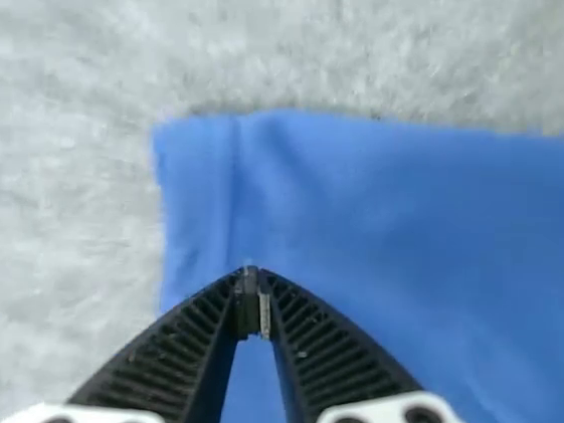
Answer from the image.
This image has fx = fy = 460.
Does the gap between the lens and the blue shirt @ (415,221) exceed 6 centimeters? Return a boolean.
true
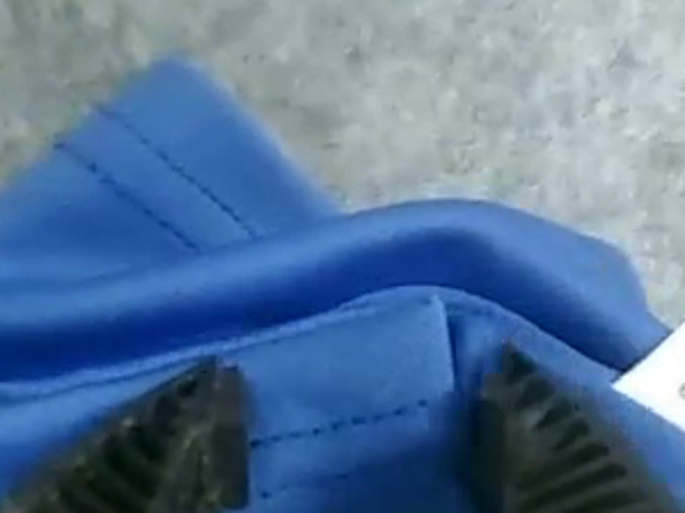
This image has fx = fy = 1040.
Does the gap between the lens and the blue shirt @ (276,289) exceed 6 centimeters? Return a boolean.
true
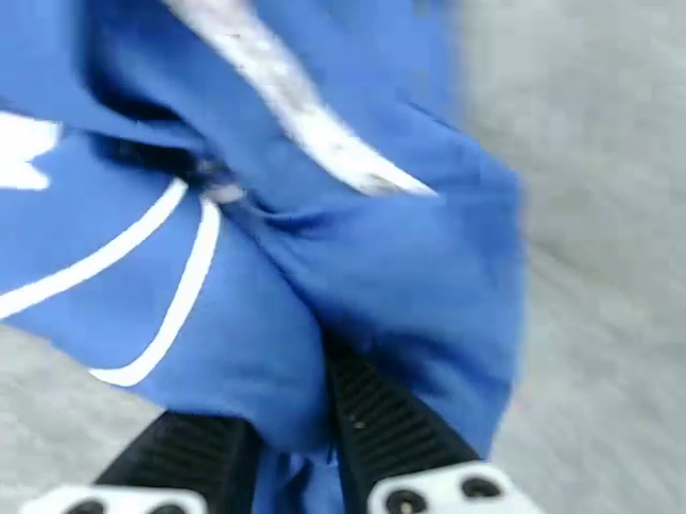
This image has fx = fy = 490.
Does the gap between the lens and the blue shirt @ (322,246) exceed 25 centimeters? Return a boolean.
false
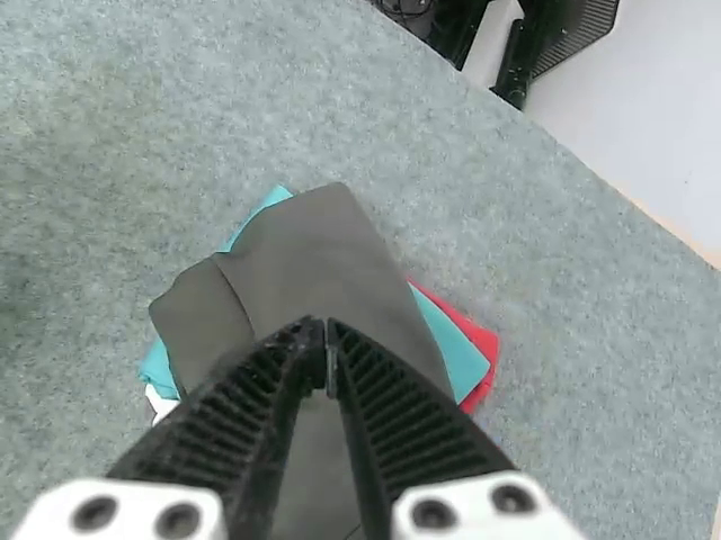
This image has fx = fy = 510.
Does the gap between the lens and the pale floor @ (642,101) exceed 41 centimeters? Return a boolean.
true
